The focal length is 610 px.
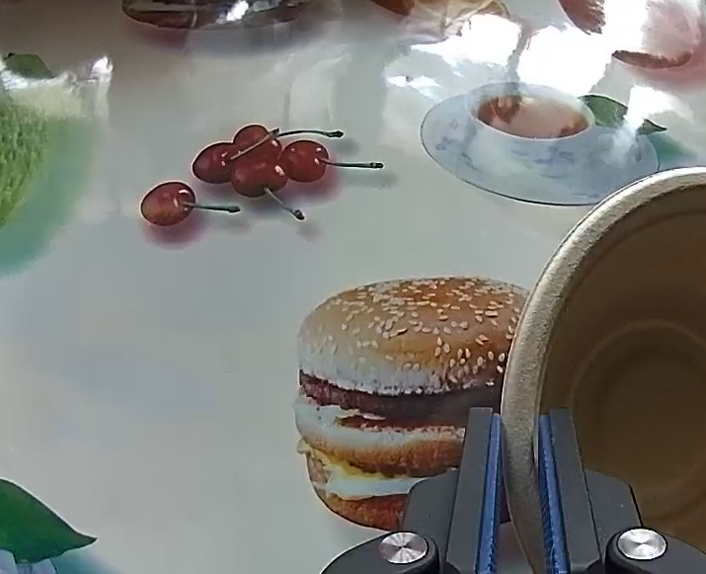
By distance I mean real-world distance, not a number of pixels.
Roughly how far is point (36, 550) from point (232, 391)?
3.15 inches

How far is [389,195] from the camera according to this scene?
217 mm

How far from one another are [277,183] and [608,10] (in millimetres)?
222

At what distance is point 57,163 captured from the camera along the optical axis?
0.204 metres

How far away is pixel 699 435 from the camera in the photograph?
164mm

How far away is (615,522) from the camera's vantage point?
0.079 metres

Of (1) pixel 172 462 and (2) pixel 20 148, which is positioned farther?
(2) pixel 20 148

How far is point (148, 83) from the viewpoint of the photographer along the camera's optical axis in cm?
22.6

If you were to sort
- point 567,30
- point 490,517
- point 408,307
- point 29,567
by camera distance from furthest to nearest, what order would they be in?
1. point 567,30
2. point 408,307
3. point 29,567
4. point 490,517

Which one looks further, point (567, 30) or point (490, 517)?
point (567, 30)

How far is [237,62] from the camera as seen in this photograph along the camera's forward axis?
0.237 m

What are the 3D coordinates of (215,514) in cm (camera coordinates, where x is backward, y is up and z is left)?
(-16.1, -6.3, 4.1)

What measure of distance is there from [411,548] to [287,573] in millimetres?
91

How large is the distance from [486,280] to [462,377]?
3.8 cm

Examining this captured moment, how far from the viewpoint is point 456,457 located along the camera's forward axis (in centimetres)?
17.6

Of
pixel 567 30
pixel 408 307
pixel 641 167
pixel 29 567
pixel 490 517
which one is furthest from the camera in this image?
pixel 567 30

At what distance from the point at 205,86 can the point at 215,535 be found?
6.43 inches

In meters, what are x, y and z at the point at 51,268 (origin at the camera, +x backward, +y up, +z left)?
(-0.187, 0.005, 0.103)

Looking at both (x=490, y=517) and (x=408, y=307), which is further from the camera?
(x=408, y=307)

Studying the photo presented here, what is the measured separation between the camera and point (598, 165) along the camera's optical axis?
23.9 centimetres

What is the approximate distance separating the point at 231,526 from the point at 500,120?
0.186 metres

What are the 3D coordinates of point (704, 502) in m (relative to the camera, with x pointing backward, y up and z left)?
(-0.158, -0.070, -0.106)

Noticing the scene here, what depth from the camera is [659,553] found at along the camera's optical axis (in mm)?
69
